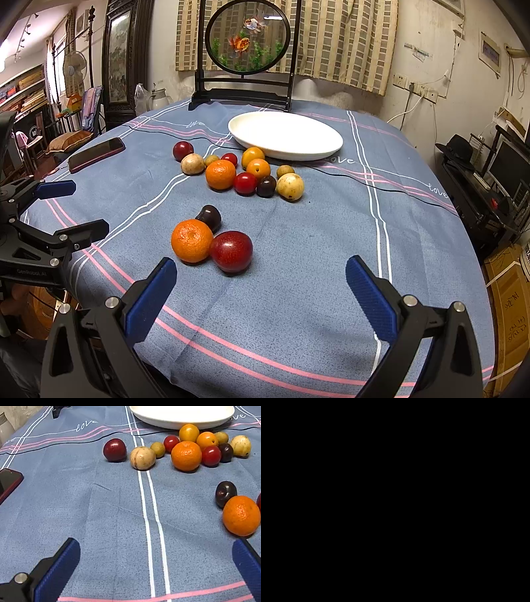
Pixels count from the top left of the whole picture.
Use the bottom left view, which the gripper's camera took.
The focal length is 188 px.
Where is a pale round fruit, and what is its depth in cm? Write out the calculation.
Position in the image: (143, 458)
Edges: (129, 458), (155, 458)
Size in pixels = 155 − 129 = 26 px
Real size ≈ 4.0 cm
Depth = focal length × real size / size in pixels = 188 × 4.0 / 26 = 28.9 cm
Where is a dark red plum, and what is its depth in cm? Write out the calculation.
Position in the image: (114, 449)
Edges: (102, 450), (126, 450)
Size in pixels = 126 − 102 = 24 px
Real size ≈ 3.9 cm
Depth = focal length × real size / size in pixels = 188 × 3.9 / 24 = 30.5 cm
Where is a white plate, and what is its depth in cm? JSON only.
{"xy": [182, 409], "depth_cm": 46.4}
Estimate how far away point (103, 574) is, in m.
0.158
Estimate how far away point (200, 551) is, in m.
0.167
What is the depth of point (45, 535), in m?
0.199
